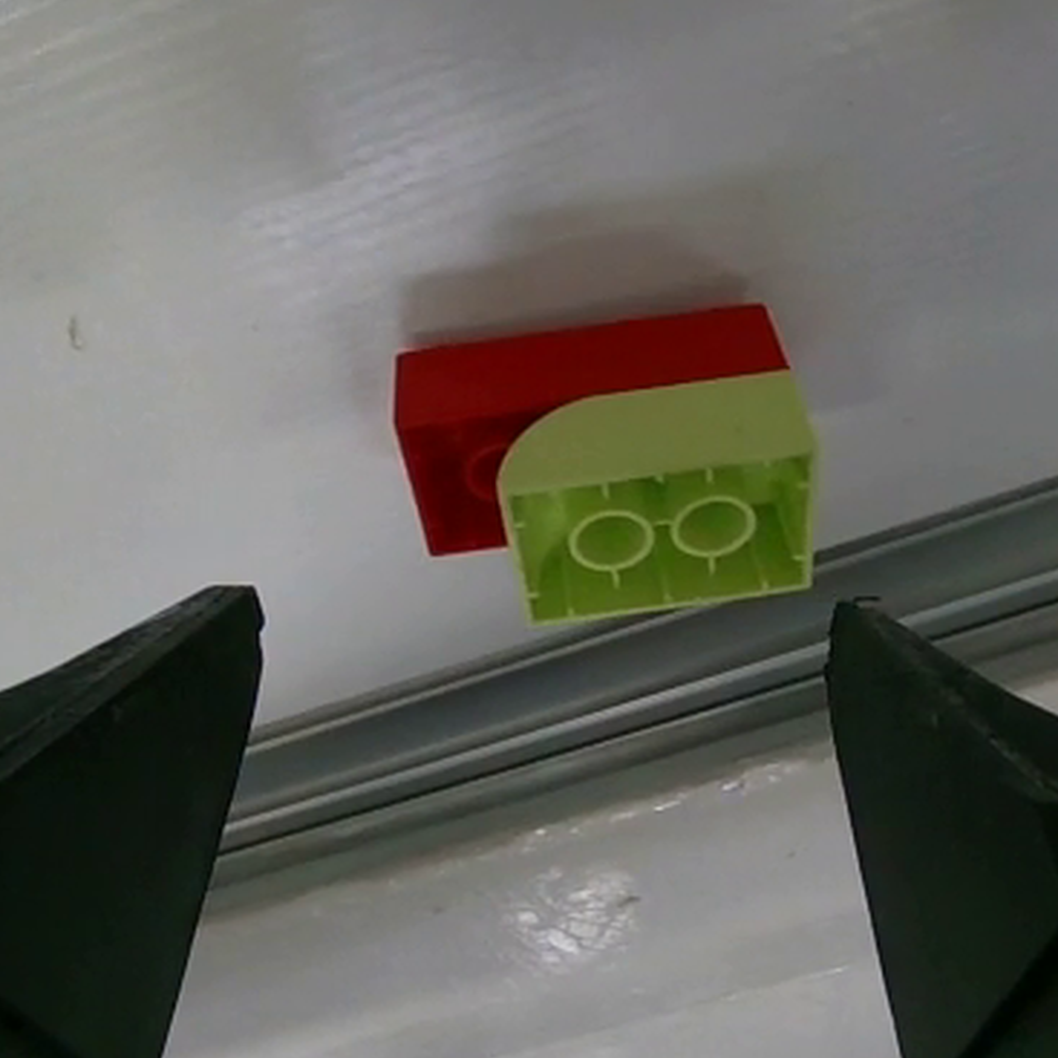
If the lime green lego at x=644, y=497 is towed to the right on screen, is it being pulled toward the red lego at x=471, y=396?

no

Would the red lego at x=471, y=396 have to shift right in the image to move horizontally toward the lime green lego at x=644, y=497?

yes

